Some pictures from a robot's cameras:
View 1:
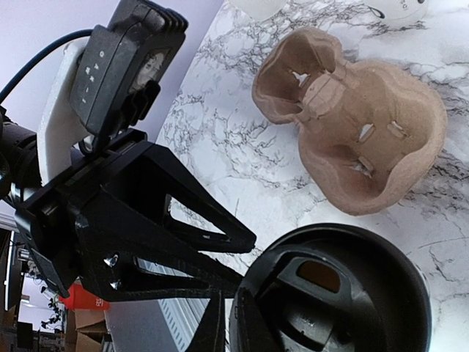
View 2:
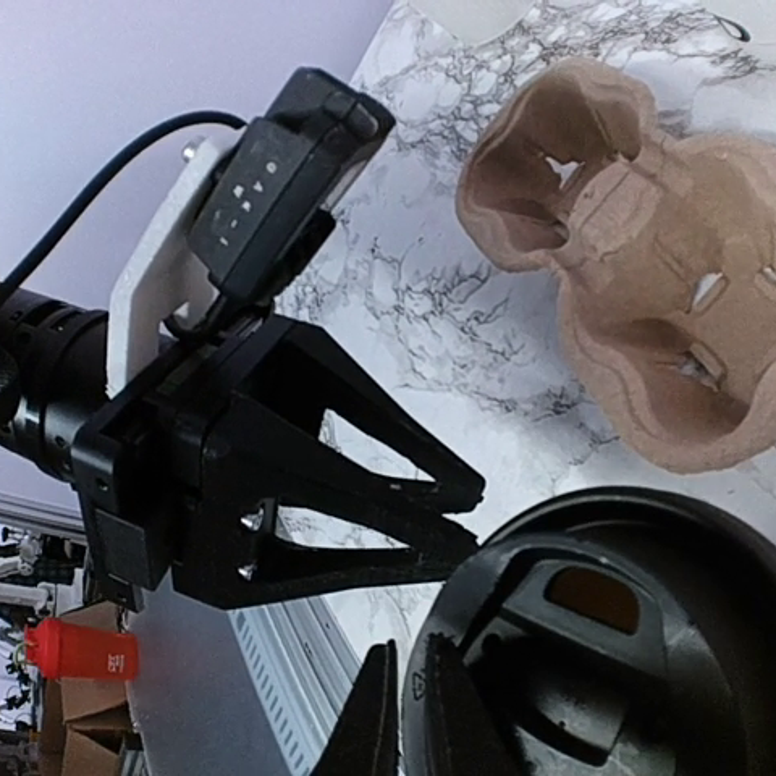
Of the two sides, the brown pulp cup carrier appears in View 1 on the right.
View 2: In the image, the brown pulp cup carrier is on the right.
